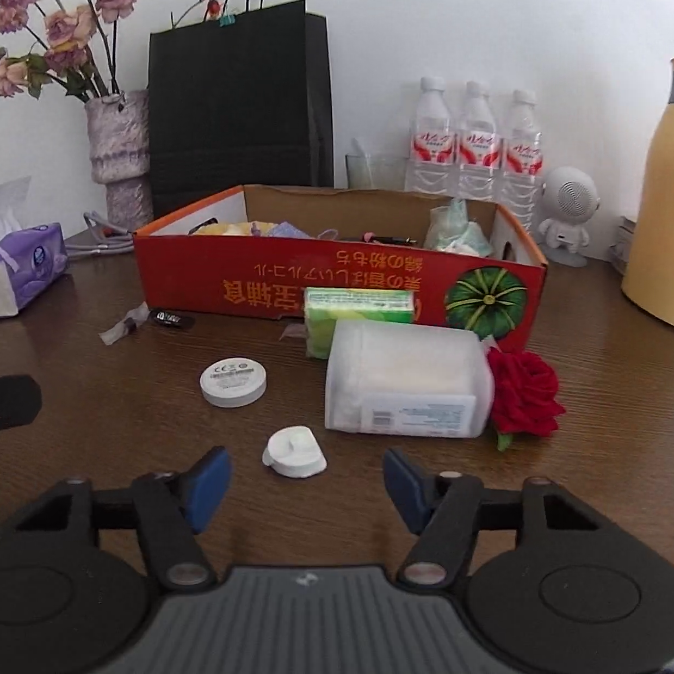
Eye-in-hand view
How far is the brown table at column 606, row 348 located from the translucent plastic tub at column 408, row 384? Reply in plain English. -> Looks like 0.23 m.
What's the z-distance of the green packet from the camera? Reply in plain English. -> Estimated at 0.24 m.
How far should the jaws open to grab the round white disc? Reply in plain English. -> roughly 0.04 m
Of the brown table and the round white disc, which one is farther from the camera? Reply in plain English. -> I think the brown table.
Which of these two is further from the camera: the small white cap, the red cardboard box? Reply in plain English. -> Farther: the red cardboard box
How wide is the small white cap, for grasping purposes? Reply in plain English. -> I'd estimate 0.03 m.
